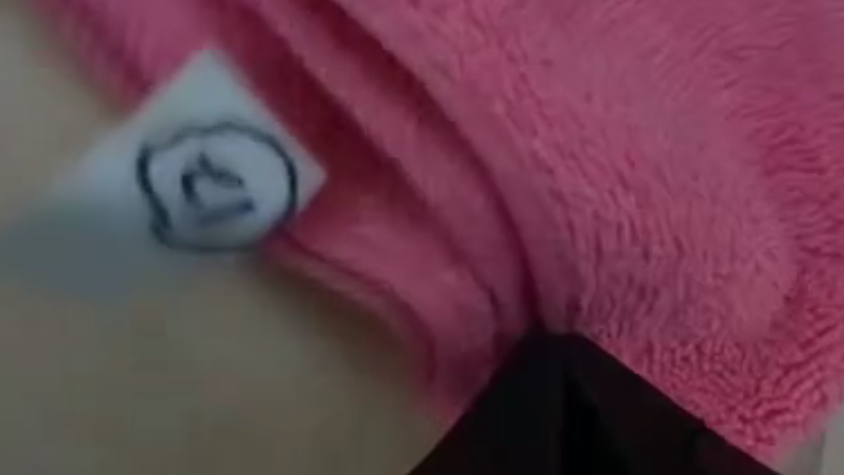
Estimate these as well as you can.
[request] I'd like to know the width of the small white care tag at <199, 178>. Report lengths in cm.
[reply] About 1.9 centimeters
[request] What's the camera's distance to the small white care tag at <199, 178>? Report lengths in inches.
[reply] About 3.8 inches
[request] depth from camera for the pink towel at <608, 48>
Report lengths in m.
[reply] About 0.130 meters
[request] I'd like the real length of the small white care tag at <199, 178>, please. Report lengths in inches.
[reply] About 1.4 inches
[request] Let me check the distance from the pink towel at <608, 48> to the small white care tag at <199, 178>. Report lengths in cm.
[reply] About 7.3 centimeters
